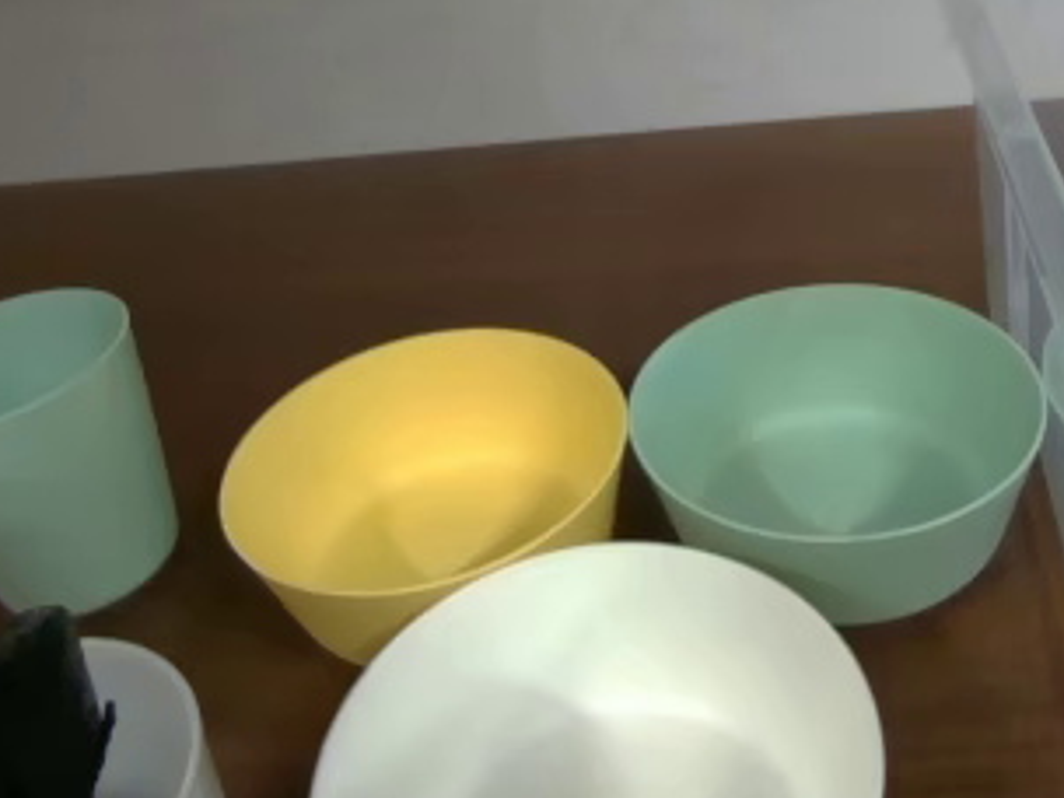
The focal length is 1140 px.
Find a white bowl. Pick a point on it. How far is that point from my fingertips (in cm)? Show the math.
Where the fingertips would meet: at (641, 664), depth ≈ 9.5 cm
White bowl: at (603, 733), depth ≈ 28.3 cm
Ahead = object depth - fingertip depth = 28.3 - 9.5 = 18.8 cm
Right of the fingertips ≈ -1.1 cm
Down from the fingertips ≈ 8.4 cm
Distance = √(ahead² + right² + down²) = √(18.8² + (-1.1)² + 8.4²) = 20.6 cm
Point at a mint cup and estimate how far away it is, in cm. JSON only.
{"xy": [838, 404], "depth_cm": 38.7}
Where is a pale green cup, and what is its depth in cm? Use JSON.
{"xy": [5, 421], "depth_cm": 30.4}
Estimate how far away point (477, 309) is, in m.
0.489
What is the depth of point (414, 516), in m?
0.374
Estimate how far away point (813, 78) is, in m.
0.611
